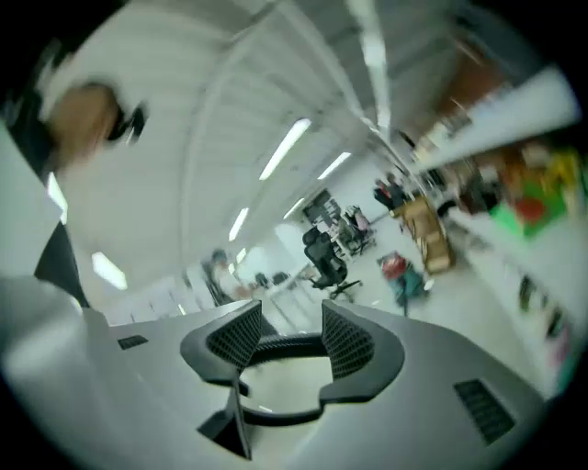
Point (374, 234) or point (257, 145): which one is nearer the camera? Answer: point (257, 145)
How far away from the viewer does point (298, 116) sit? Answer: around 2.10m
Can you tell if point (380, 198) is more than 6m away from the camera? Yes or no? Answer: no
